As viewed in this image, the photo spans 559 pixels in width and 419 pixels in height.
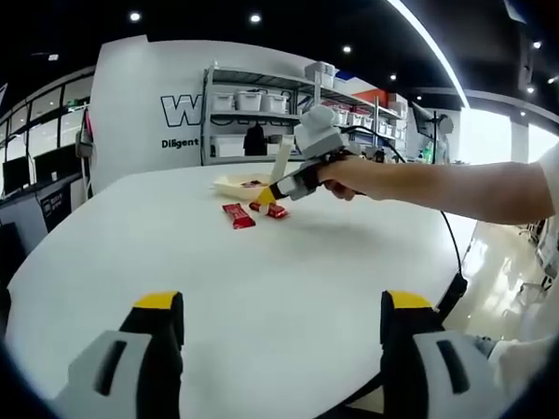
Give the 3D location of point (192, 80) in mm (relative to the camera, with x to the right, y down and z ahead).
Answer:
(-1177, -1737, 2044)

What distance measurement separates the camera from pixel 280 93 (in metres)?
2.705

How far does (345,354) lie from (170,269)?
0.726 ft

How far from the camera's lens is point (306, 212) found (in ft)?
1.412

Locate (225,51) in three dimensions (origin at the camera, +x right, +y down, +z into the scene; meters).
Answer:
(-0.789, -2.310, 2.114)

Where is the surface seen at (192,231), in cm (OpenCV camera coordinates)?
(-15.7, 3.9, 32.9)

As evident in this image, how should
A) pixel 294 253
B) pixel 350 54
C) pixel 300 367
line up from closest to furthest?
pixel 300 367, pixel 294 253, pixel 350 54

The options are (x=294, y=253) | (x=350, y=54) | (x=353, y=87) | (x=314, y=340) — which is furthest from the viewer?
(x=353, y=87)

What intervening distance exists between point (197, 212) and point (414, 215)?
1.749ft

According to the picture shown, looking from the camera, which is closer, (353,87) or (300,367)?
(300,367)

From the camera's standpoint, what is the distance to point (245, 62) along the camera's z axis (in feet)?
7.566

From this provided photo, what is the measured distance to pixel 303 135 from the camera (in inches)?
12.09

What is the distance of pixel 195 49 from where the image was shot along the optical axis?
1893mm

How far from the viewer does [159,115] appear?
6.487 feet

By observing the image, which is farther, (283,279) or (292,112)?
(292,112)

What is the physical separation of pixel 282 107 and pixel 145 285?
2.628 meters

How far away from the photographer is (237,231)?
0.338 metres

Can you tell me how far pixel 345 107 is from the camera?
3032 millimetres

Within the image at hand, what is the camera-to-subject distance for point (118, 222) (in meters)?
0.345

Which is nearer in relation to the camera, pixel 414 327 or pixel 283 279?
pixel 414 327

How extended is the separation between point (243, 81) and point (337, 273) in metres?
2.852

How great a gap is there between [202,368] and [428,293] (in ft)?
0.815

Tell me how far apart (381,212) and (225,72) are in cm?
240.6
